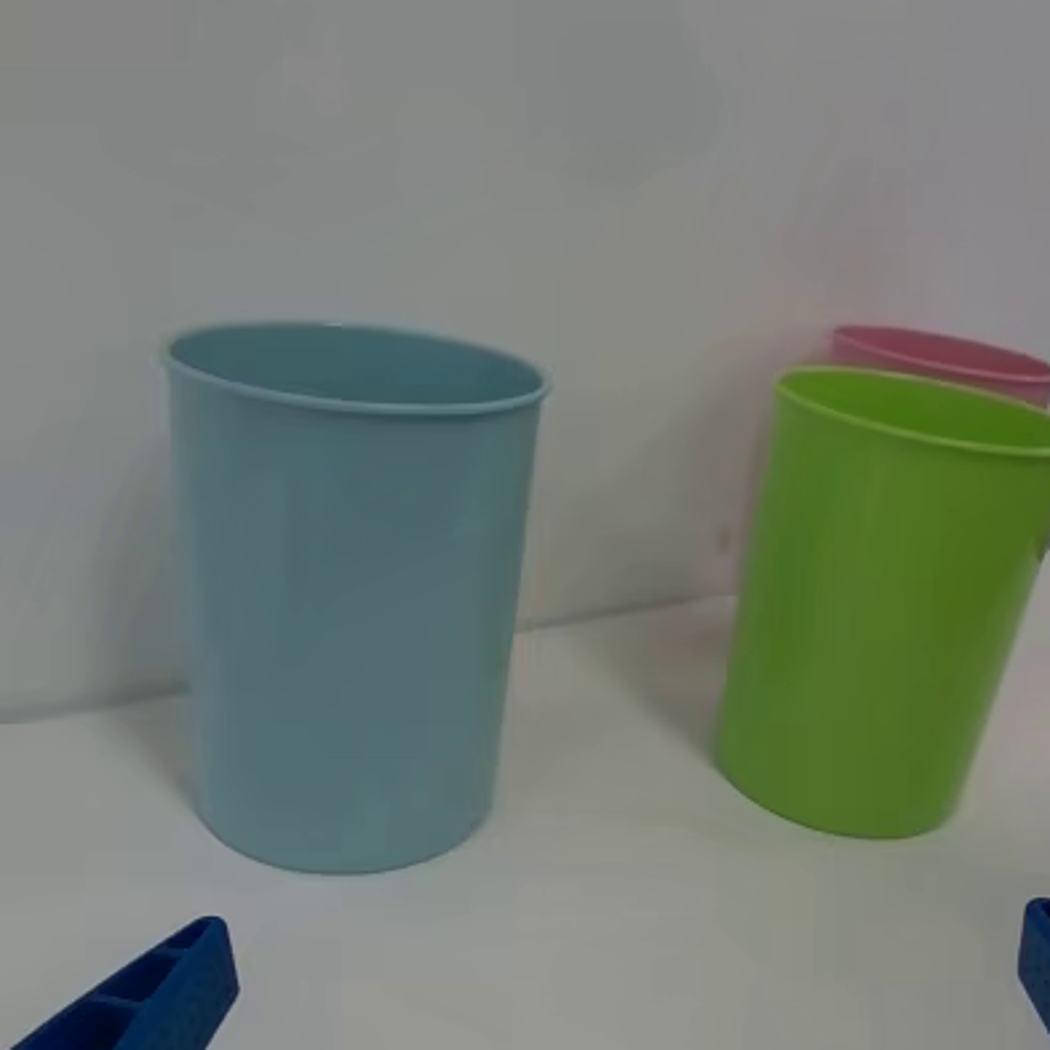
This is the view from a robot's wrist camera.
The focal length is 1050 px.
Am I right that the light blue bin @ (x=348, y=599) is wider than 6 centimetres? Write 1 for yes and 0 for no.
1

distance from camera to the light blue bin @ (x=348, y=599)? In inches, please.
17 inches

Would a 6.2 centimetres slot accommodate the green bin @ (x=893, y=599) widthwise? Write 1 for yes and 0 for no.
0

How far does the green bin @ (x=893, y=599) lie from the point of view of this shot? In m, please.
0.52 metres

